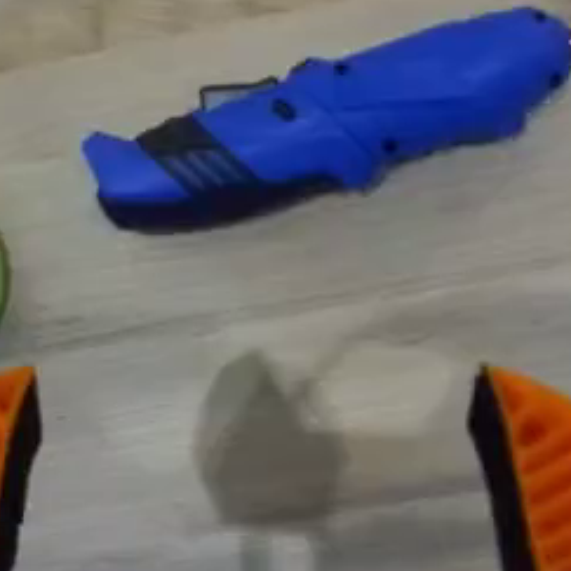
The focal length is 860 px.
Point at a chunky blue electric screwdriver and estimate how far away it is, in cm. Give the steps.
Location: (306, 135)
Opposite edges: (346, 57), (378, 177)
Apparent size = sqrt((378 - 346)^2 + (177 - 57)^2) = 124 px
True size ≈ 5.0 cm
Distance = focal length * true size / apparent size = 860 * 5.0 / 124 = 34.7 cm
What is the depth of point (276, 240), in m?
0.386
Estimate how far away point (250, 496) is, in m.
0.381
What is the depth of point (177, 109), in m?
0.396
